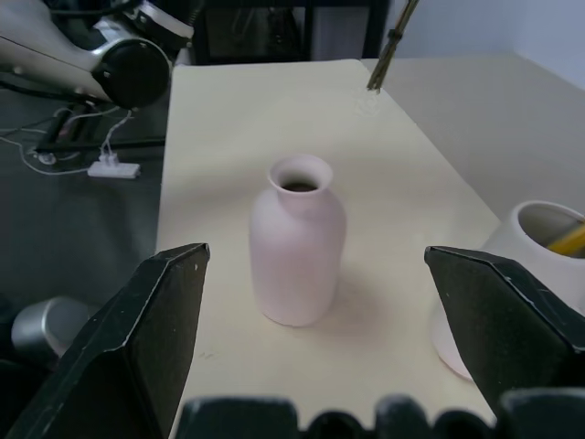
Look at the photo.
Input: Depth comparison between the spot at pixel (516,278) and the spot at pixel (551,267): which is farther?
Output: the spot at pixel (551,267)
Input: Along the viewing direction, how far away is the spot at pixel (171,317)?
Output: 7.2cm
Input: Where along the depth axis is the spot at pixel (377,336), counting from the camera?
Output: 30.4cm
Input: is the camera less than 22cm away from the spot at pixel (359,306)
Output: nope
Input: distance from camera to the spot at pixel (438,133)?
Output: 56.2cm
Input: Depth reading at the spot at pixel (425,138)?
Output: 55.2cm
